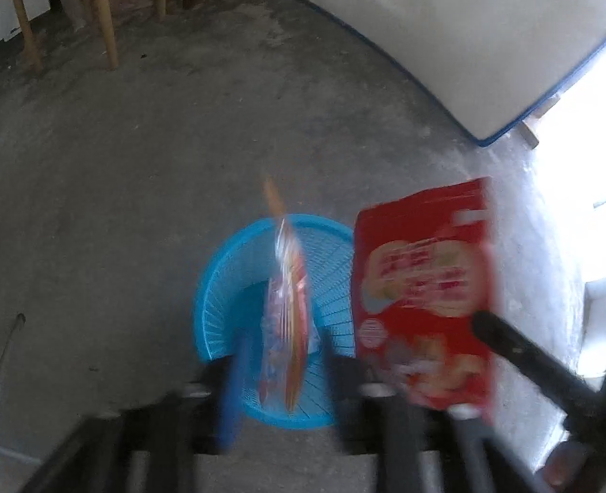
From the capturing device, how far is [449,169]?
79.1 centimetres

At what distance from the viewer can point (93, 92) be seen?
56.2 cm

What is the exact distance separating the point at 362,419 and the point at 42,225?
0.681 m

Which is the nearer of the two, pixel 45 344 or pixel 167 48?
pixel 45 344

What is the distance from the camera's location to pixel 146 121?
575mm

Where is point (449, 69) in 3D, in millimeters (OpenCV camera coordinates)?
(513, -619, 788)

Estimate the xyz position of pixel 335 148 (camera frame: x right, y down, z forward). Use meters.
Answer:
(0.081, -0.240, 0.684)

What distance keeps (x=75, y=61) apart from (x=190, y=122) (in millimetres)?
557

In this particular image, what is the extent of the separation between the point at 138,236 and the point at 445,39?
42.21 inches

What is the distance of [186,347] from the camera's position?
0.457 metres

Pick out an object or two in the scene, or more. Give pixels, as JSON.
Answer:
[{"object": "clear plastic bag", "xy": [286, 314]}, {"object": "blue mesh basket", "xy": [230, 289]}, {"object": "red snack bag", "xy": [422, 293]}]

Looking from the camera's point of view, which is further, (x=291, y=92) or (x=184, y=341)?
(x=291, y=92)

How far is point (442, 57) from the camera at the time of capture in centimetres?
77.1

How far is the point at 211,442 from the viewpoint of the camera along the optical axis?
0.069 metres

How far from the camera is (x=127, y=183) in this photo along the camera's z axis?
1.702 feet

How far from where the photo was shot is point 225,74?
26.80 inches

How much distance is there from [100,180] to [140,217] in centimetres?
14.2

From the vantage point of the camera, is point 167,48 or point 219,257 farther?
point 167,48
